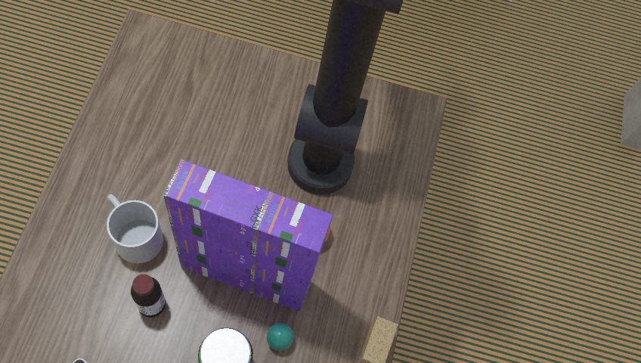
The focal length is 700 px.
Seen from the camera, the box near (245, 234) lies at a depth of 911 millimeters.
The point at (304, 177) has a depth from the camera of 1213 millimeters.
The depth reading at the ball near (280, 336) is 1088 millimeters.
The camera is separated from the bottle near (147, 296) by 1036 millimeters.
